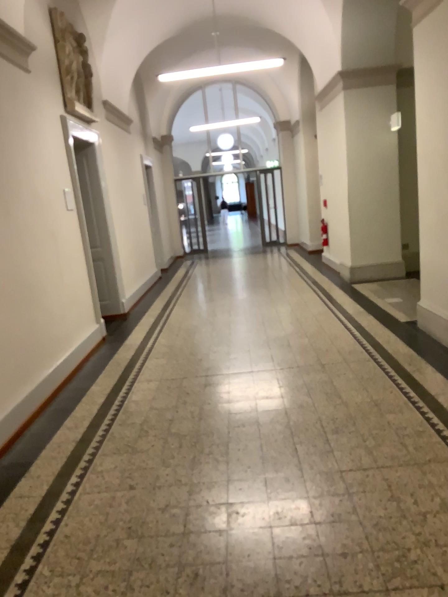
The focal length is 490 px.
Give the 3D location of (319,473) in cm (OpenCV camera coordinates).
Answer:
(50, 94, 260)

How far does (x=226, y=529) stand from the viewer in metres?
2.24

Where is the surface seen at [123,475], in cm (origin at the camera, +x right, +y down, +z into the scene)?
(-57, 101, 277)

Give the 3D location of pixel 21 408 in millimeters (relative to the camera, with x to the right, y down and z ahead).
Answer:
(-1469, 803, 3529)

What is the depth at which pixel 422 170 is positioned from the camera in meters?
4.38

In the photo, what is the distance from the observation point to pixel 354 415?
3.20 metres

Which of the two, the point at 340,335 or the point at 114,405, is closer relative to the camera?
the point at 114,405

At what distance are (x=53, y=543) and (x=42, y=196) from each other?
311cm

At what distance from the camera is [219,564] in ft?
6.66

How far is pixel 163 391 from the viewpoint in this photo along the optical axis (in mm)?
3926

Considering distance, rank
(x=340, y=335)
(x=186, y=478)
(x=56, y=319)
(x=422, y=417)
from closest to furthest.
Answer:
(x=186, y=478)
(x=422, y=417)
(x=56, y=319)
(x=340, y=335)

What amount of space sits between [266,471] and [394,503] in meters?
0.68

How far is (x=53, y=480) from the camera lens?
2.77 metres

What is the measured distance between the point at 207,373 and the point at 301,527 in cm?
213

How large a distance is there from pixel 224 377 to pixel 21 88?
2.96 m

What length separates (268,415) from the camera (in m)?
3.35

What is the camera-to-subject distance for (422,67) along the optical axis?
4.15m

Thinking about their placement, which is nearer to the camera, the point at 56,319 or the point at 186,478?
the point at 186,478

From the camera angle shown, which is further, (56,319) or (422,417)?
(56,319)

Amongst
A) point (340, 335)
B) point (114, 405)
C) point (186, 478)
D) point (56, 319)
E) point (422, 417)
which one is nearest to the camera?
point (186, 478)

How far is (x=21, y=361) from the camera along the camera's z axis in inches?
146

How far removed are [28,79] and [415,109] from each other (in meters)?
3.44

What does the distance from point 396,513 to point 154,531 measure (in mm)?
1118
